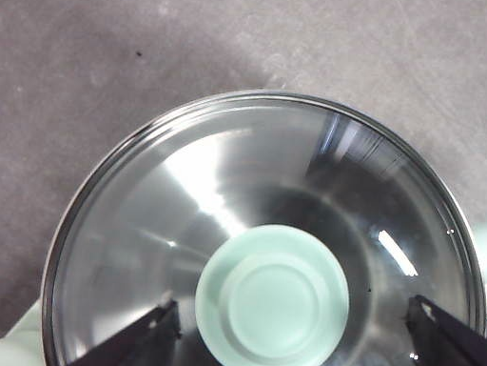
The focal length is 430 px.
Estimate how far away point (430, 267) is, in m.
0.17
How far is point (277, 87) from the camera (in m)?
0.32
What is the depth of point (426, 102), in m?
0.33
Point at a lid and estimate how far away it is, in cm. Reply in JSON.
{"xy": [269, 303], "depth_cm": 11.6}
